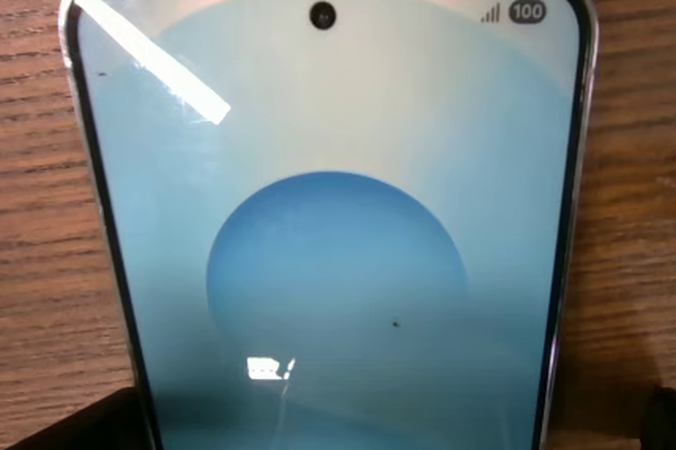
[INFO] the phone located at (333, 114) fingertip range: 5.7 centimeters.
